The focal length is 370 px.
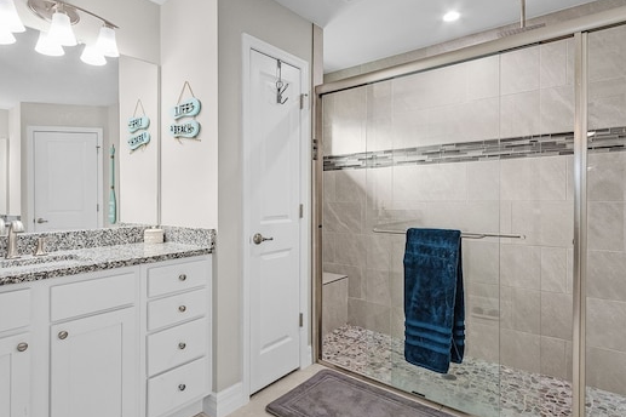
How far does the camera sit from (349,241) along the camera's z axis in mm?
2942

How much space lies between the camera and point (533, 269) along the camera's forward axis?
2207 mm

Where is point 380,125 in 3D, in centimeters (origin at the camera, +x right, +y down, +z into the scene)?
(47, -58, 256)

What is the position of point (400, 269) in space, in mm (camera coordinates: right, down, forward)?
(582, 406, 2493)

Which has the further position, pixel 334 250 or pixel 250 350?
pixel 334 250

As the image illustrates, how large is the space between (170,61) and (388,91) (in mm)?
1441

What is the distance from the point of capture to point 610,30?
1.70 m

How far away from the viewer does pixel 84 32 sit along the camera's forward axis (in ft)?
6.75

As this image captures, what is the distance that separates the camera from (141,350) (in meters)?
1.80

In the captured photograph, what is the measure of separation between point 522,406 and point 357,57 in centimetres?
295

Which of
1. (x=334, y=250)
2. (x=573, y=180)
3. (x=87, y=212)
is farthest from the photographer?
(x=334, y=250)

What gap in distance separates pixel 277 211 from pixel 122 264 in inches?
40.6

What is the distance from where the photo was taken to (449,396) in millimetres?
2258

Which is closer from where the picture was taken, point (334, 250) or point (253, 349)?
point (253, 349)

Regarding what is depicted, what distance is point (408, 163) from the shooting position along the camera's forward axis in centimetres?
244

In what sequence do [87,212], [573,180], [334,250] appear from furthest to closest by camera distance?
[334,250]
[87,212]
[573,180]

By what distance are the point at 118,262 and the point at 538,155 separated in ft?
7.50

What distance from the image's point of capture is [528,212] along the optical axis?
2.11 meters

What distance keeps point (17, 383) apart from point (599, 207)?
2618 millimetres

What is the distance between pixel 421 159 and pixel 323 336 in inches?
61.8

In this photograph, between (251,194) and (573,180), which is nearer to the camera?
(573,180)

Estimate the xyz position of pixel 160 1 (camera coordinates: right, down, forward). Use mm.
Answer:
(-994, -1346, 2346)

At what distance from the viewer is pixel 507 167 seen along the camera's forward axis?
83.5 inches
